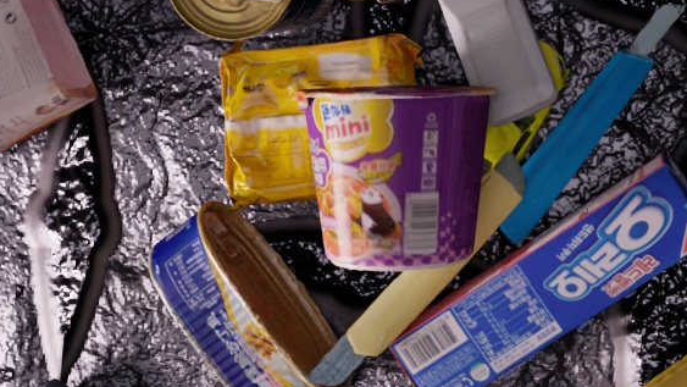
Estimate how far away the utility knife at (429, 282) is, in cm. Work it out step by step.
Edges: (521, 168), (326, 386)
Physical size across the line of sight ≈ 17.6 cm
Size in pixels = √((521 − 326)² + (386 − 168)²) = 292 px
Focal length ≈ 1120 px
Depth = focal length × physical size ÷ size in pixels = 1120 × 17.6 ÷ 292 = 67.5 cm
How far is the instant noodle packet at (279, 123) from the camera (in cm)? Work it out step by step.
Edges: (219, 61), (421, 61)
Physical size across the line of sight ≈ 12.8 cm
Size in pixels = 421 − 219 = 202 px
Depth = focal length × physical size ÷ size in pixels = 1120 × 12.8 ÷ 202 = 71.0 cm
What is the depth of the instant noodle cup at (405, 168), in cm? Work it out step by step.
Edges: (297, 95), (491, 94)
Physical size across the line of sight ≈ 10.9 cm
Size in pixels = √((491 − 297)² + (95 − 94)²) = 194 px
Depth = focal length × physical size ÷ size in pixels = 1120 × 10.9 ÷ 194 = 62.9 cm
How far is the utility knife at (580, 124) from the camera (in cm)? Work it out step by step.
Edges: (671, 5), (502, 233)
Physical size across the line of sight ≈ 17.6 cm
Size in pixels = √((671 − 502)² + (233 − 5)²) = 284 px
Depth = focal length × physical size ÷ size in pixels = 1120 × 17.6 ÷ 284 = 69.4 cm
